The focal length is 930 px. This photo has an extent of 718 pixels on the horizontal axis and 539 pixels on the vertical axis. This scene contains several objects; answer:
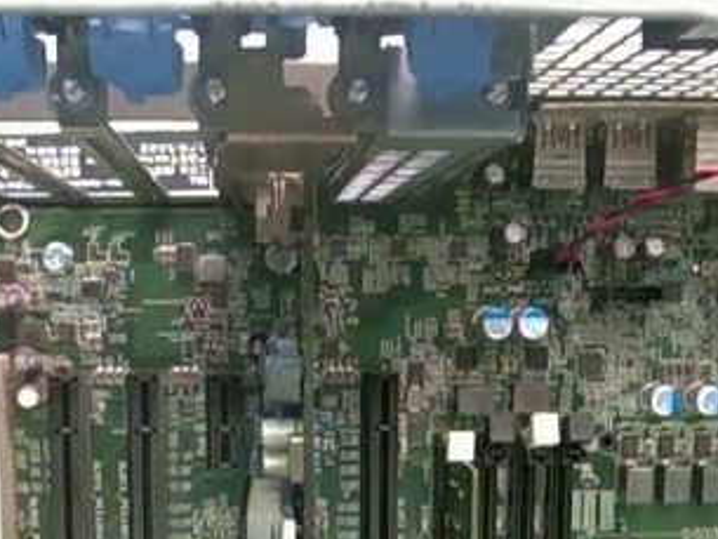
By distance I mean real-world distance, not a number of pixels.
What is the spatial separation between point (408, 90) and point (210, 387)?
0.407ft

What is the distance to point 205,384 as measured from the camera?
24.1 centimetres

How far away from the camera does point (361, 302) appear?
248mm

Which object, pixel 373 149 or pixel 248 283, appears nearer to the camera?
pixel 373 149

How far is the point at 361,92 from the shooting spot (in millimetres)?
140

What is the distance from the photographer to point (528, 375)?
0.252 metres

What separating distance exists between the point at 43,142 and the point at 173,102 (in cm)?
3.3

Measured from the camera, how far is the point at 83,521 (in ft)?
0.774

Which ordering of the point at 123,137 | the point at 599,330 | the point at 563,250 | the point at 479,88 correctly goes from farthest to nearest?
the point at 599,330 → the point at 563,250 → the point at 123,137 → the point at 479,88

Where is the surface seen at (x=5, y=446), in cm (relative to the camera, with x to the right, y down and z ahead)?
(-9.1, 4.5, 22.8)

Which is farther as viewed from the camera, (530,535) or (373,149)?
(530,535)

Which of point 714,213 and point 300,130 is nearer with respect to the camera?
point 300,130

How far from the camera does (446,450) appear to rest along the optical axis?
0.235 m

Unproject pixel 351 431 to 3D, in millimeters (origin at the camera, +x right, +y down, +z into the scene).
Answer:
(-2, 43, 245)

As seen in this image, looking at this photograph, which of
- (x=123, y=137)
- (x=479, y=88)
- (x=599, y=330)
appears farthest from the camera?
(x=599, y=330)

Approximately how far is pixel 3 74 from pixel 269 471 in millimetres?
97

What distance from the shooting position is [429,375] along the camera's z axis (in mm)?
249

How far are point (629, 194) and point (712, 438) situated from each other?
2.77 inches

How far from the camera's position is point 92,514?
236mm

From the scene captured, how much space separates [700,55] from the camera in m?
0.181

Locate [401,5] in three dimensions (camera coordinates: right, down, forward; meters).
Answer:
(0.004, -0.026, 0.098)

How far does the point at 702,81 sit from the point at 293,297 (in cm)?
10.8

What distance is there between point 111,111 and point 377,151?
4.4 cm
